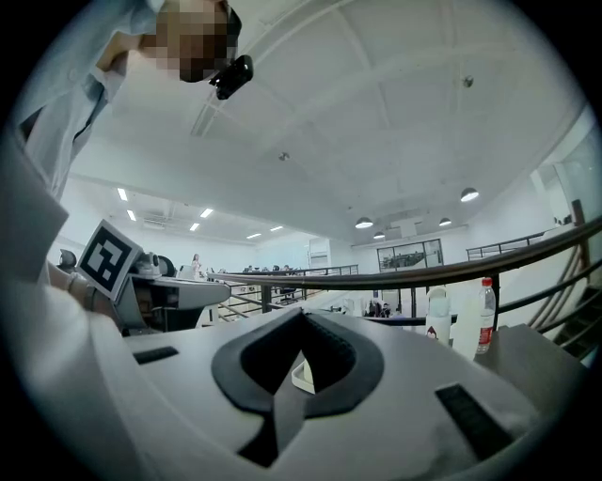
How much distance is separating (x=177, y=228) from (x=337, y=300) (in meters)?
6.880

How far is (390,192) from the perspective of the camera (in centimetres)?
430.5

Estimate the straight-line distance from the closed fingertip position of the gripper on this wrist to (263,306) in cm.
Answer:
111.6

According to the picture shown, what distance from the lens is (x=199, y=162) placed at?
79.60 inches

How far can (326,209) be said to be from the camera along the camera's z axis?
4922 millimetres

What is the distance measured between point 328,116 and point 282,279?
111.50 inches

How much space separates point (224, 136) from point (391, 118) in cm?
330.5

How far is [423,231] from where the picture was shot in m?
5.120

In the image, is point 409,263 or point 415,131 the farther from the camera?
point 409,263

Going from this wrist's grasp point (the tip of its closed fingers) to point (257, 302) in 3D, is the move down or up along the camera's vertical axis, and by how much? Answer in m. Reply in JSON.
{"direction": "down", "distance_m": 0.516}

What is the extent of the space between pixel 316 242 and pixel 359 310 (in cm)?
500.0

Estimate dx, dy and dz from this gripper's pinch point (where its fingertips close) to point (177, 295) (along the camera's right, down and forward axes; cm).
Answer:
(-13.2, 1.2, 1.6)

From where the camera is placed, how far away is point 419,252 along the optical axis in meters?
5.346

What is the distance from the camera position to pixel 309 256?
5741mm

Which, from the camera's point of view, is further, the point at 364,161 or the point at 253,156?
the point at 364,161

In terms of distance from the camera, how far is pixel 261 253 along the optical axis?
633.0 centimetres

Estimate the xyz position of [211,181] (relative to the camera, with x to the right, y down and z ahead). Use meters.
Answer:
(-1.622, -1.009, 2.210)

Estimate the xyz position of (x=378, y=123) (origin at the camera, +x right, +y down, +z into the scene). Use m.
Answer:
(1.529, -2.263, 2.148)

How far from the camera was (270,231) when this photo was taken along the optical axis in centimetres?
611.6

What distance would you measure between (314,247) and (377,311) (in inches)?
210.56

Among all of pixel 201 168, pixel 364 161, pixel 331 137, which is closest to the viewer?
pixel 201 168

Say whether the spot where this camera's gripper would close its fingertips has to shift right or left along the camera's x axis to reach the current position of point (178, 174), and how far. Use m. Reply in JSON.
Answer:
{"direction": "left", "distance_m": 2.005}

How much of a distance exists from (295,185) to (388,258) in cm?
533.1

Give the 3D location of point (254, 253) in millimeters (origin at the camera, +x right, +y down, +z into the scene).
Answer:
(-2239, 743, 6570)

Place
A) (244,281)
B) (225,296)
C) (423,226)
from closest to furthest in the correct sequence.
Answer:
(225,296)
(244,281)
(423,226)

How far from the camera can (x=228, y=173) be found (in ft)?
7.993

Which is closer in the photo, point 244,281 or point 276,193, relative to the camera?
point 244,281
